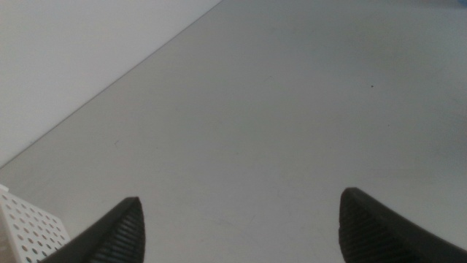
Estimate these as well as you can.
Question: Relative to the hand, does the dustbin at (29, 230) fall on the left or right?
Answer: left

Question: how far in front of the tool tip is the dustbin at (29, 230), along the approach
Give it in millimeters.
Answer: 232

